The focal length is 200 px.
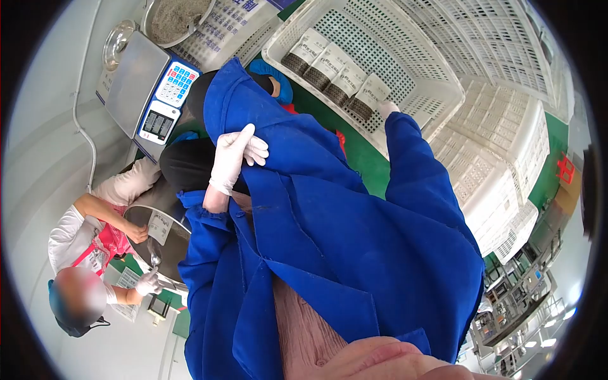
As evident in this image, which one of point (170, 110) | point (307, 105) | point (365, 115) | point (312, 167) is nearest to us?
point (312, 167)

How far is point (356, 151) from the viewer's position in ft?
3.267

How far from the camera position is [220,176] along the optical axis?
13.15 inches

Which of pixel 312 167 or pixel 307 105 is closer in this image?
pixel 312 167

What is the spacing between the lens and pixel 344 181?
0.393 m

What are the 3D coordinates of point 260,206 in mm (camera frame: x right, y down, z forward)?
(-72, 25, 350)

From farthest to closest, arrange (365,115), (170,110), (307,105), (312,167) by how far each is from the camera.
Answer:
(307,105)
(365,115)
(170,110)
(312,167)

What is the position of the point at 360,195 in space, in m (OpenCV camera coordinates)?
(0.107, 0.004, 0.334)

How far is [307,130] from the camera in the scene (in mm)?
405

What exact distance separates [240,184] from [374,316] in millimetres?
404

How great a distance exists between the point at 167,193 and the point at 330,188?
2.079 feet

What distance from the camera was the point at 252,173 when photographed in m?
0.379

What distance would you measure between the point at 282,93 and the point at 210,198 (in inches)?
21.79

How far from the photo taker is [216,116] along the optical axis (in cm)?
33.8

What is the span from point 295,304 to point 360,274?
90mm

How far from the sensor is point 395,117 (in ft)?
1.546

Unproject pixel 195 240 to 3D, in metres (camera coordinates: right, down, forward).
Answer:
(-0.213, 0.095, 0.348)

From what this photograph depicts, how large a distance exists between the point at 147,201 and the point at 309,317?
68.9 cm

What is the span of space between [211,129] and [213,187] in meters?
0.128

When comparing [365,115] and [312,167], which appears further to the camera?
[365,115]

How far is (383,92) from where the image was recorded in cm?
76.9

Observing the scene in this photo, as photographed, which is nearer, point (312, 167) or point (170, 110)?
point (312, 167)

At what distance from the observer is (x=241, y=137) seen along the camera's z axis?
31.8cm
